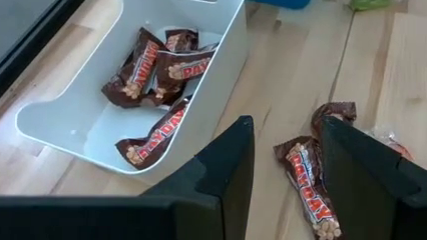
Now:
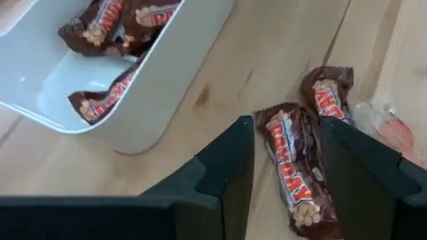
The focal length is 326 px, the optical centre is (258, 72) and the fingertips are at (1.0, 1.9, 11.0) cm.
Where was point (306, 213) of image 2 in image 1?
[327, 229]
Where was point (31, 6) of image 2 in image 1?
[81, 68]
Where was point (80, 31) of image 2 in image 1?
[120, 87]
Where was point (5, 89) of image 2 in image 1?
[62, 141]
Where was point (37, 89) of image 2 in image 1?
[83, 140]
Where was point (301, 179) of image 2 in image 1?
[320, 200]
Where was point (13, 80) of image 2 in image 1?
[66, 133]
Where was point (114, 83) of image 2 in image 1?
[153, 130]
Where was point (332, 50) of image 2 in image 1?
[335, 89]
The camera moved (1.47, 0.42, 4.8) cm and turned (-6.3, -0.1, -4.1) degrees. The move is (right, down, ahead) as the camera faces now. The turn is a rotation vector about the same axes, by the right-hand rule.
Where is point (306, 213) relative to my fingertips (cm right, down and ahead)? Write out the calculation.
Match in image 1: (327, 229)
Lens distortion: small
Corrected for the turn = (327, 229) rotated by (6.3, 0.1, 4.1) degrees = (315, 191)
Disparity in y = 191 − 213 = -22 px
Pixels from centre = 191 − 72 = 119 px
Depth = (focal length × move down − pixels from centre × move ahead) ÷ disparity = (326 × 0.42 − 119 × 4.8) ÷ (-22) = (136.92 − 571.2) ÷ (-22) = -434.28 ÷ (-22) = 19.7 cm
Right of the camera = (x − centre x) × depth ÷ focal length = (306 − 258) × 19.7 ÷ 326 = 2.9 cm
Down from the camera = (y − centre y) × depth ÷ focal length = (213 − 72) × 19.7 ÷ 326 = 8.5 cm
Offset = (right, down, depth) − fingertips = (2.9, 8.5, 19.7) − (1.0, 1.9, 11.0) = (1.9, 6.6, 8.7) cm
Between the fingers? no
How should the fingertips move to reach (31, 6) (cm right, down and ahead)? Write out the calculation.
Match in image 1: (81, 68)
Lens distortion: small
Corrected for the turn = (81, 68) rotated by (6.3, 0.1, 4.1) degrees = (82, 19)
Disparity in x = 82 − 31 = 51 px
Pixels from centre = 82 − 258 = -176 px
Depth = (focal length × move right − pixels from centre × move ahead) ÷ disparity = (326 × 1.47 − (-176) × 4.8) ÷ 51 = (479.22 − (-844.8)) ÷ 51 = 1324.02 ÷ 51 = 26.0 cm
Right of the camera ≈ -18.4 cm
Down from the camera ≈ -5.4 cm
Offset = (right, down, depth) − fingertips = (-18.4, -5.4, 26.0) − (1.0, 1.9, 11.0) = (-19.4, -7.3, 15.0) cm
Between the fingers? no
